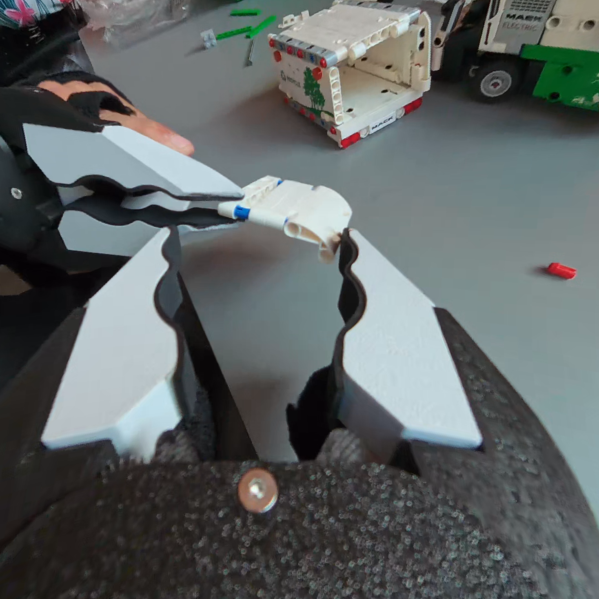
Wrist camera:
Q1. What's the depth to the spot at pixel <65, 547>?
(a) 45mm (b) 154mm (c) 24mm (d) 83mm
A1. a

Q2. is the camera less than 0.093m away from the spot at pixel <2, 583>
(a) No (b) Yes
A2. b

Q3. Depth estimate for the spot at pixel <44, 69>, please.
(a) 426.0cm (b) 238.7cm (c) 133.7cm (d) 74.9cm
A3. d

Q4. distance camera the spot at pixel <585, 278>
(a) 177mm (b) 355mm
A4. a

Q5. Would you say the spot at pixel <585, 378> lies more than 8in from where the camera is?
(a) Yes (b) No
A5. b

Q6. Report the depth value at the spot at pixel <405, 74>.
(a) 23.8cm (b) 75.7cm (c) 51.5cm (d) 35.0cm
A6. a

